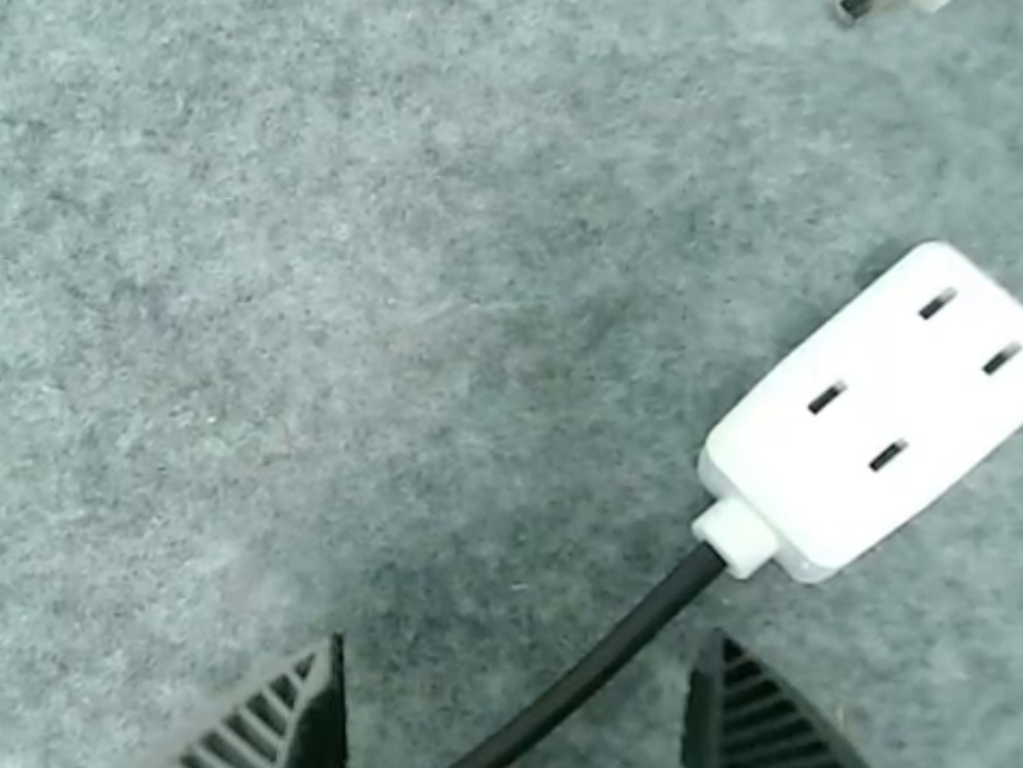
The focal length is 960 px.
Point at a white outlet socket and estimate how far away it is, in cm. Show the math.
Pixel: (888, 408)
Edge pixels: (760, 514), (1012, 298)
Span in the image = √((1012 − 760)² + (514 − 298)²) = 332 px
Actual span ≈ 4.9 cm
Distance = focal length × actual span ÷ span in the image = 960 × 4.9 ÷ 332 = 14.2 cm
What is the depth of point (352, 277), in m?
0.19
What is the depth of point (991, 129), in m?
0.18
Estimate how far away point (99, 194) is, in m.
0.20
